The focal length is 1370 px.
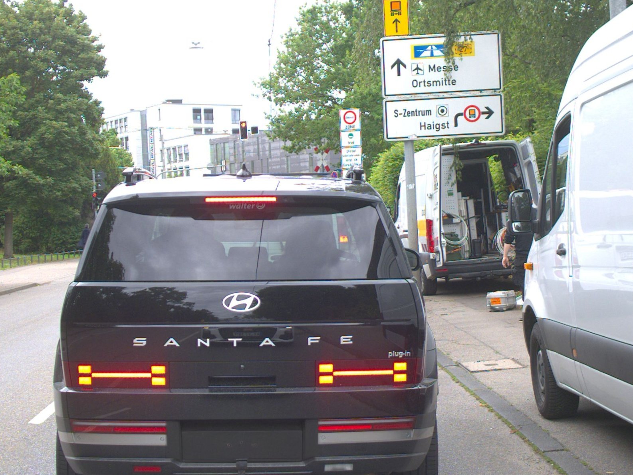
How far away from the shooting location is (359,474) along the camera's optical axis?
6037mm

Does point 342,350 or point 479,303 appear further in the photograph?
point 479,303

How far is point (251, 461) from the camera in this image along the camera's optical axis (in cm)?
619

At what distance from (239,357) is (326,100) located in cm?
5680

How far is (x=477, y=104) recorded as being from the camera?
22.8 metres

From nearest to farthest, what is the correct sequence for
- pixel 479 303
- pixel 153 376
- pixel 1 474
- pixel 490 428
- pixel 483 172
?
1. pixel 153 376
2. pixel 1 474
3. pixel 490 428
4. pixel 479 303
5. pixel 483 172

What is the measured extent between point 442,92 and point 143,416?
1746 cm

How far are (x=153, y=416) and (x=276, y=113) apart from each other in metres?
59.2

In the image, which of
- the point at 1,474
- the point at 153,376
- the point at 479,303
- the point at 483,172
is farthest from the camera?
the point at 483,172

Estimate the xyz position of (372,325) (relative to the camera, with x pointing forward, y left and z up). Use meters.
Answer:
(5.98, -0.24, -0.38)

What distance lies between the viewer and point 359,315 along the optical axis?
6031 mm

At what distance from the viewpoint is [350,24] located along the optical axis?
6313 cm

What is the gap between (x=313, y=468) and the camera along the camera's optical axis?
6.01 m

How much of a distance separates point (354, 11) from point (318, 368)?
2369 inches

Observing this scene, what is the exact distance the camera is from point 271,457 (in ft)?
20.0

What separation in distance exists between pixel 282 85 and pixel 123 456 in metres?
57.1

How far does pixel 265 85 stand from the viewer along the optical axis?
6265 centimetres

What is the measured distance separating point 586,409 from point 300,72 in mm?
53762

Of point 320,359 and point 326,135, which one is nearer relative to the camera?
point 320,359

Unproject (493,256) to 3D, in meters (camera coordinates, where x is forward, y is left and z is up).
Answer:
(24.74, -3.20, -0.34)

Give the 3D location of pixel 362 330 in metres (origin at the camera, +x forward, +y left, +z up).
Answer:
(5.98, -0.20, -0.40)

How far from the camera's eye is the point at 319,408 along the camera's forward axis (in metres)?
6.05
